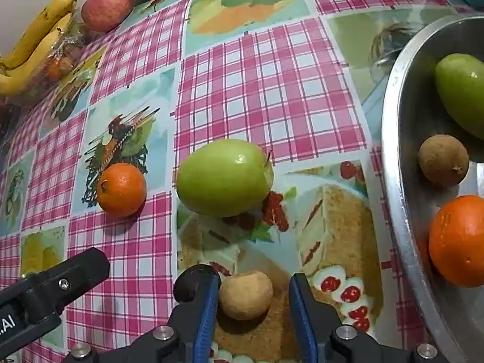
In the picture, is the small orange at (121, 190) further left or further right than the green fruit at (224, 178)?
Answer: left
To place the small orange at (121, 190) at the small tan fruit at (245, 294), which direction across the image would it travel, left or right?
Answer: right
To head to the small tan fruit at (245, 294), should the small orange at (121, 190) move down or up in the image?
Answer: down
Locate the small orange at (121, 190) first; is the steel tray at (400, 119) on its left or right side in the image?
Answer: right
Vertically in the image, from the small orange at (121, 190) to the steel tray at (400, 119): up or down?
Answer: up
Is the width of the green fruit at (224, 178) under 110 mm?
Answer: Yep
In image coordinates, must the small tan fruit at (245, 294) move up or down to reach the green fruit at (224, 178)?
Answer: up
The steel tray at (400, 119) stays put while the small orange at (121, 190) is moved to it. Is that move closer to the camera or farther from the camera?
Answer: closer
